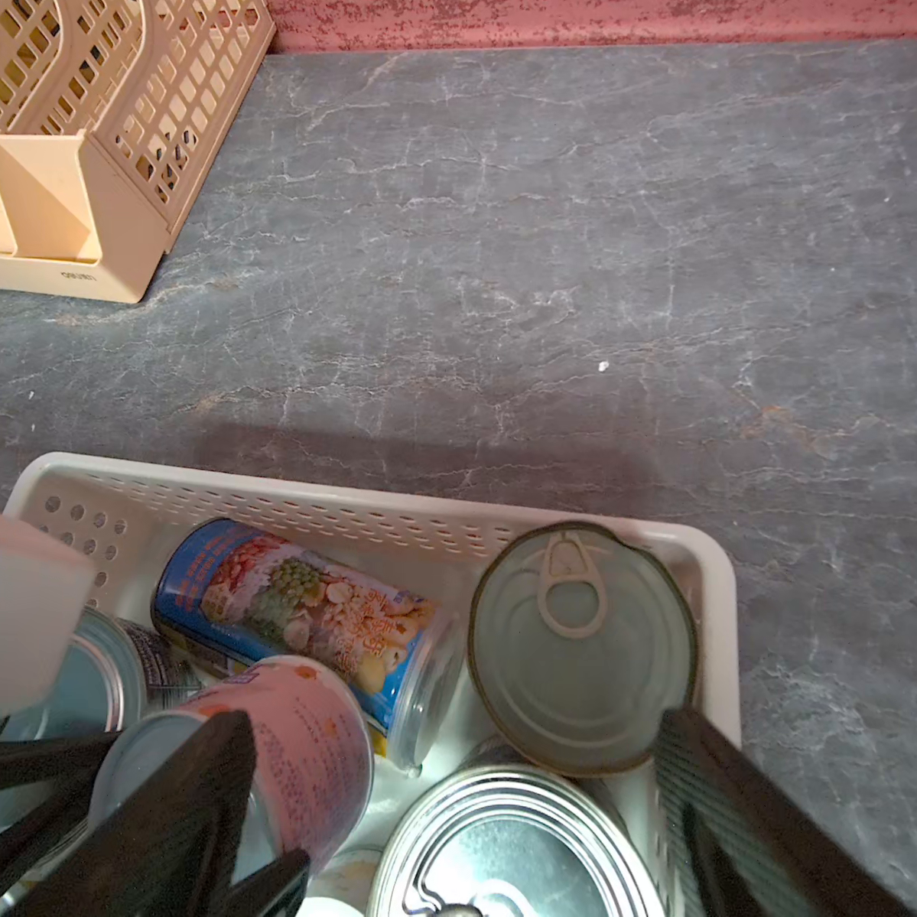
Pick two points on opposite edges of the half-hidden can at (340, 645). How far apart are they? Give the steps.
True size ≈ 14.9 cm
Opposite edges: (170, 558), (449, 701)
Apparent size = √((449 - 170)² + (701 - 558)²) = 314 px
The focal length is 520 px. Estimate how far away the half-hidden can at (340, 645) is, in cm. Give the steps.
Distance = focal length × true size / apparent size = 520 × 14.9 / 314 = 24.7 cm
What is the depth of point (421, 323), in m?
0.36
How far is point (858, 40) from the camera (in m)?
0.38
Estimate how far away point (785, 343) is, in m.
0.31
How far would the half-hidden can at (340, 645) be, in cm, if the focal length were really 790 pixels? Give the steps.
Distance = focal length × true size / apparent size = 790 × 14.9 / 314 = 37.5 cm
